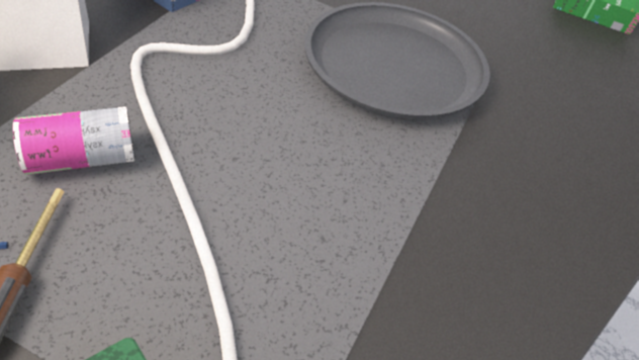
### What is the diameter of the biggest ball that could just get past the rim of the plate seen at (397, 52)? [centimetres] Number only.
13.9

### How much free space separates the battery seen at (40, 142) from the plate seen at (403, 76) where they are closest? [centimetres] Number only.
13.9

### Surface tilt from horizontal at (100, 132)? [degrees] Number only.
37

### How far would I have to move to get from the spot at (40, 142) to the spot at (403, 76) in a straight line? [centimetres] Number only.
26.4

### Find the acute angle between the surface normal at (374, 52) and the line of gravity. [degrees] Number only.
0

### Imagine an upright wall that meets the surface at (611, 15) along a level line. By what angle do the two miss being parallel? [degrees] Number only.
0

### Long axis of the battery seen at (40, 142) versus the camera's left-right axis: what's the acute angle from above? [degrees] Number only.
18

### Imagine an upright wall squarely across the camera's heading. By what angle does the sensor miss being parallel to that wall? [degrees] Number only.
47

